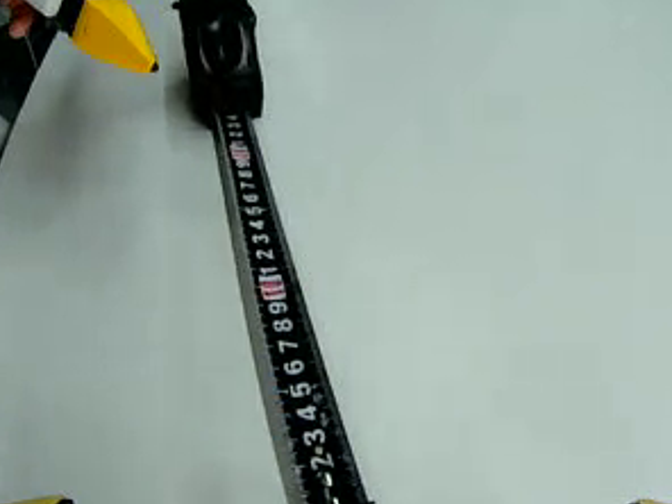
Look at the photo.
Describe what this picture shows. A black tape measure lies on a pale surface with its numbered blade pulled out towards the camera, and a yellow pointed object is near the top left.
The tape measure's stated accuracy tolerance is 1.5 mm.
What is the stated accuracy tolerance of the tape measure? 1.5 mm
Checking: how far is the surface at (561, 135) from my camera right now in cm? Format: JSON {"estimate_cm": 28.3}
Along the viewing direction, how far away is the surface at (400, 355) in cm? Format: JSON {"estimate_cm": 19.9}
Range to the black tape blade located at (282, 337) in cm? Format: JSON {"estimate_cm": 19.7}
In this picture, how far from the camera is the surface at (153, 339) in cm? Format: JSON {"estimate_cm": 20.8}
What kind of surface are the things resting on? A plain, pale grey-white surface
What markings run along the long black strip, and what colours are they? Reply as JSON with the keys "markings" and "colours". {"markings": "numbers and tick marks", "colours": ["white", "red"]}
